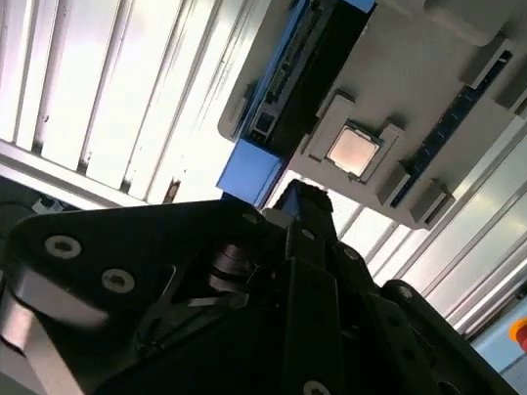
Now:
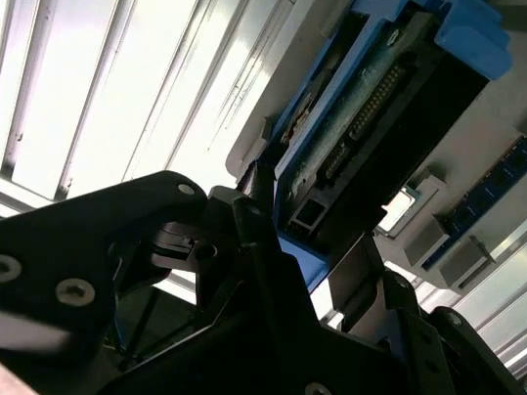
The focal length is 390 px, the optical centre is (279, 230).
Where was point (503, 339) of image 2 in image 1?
[476, 277]
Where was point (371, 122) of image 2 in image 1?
[300, 52]
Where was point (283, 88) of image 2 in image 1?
[260, 59]
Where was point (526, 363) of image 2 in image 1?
[500, 299]
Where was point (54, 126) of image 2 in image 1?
[74, 107]
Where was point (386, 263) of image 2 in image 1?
[360, 210]
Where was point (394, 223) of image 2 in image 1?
[363, 169]
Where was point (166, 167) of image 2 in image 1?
[169, 136]
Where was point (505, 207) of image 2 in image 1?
[460, 150]
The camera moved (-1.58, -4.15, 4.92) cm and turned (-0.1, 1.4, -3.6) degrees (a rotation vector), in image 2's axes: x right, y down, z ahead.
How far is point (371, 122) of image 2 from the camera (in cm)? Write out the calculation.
Match in image 1: (300, 52)
Lens distortion: small
With the camera's turn undone = (300, 52) rotated by (0.1, -1.4, 3.6) degrees = (302, 53)
Parallax in x = 302 − 371 = -69 px
Pixels from centre = 302 − 279 = 23 px
Depth = (focal length × move right − pixels from centre × move ahead) / parallax = (390 × (-1.58) − 23 × 4.92) / (-69) = (-616.2 − 113.16) / (-69) = -729.36 / (-69) = 10.6 cm
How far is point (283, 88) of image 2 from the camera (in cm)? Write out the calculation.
Match in image 1: (260, 59)
Lens distortion: small
With the camera's turn undone = (260, 59) rotated by (0.1, -1.4, 3.6) degrees = (261, 57)
Parallax in y = 57 − 88 = -31 px
Pixels from centre = 57 − 230 = -173 px
Depth = (focal length × move down − pixels from centre × move ahead) / parallax = (390 × (-4.15) − (-173) × 4.92) / (-31) = (-1618.5 − (-851.16)) / (-31) = -767.34 / (-31) = 24.8 cm
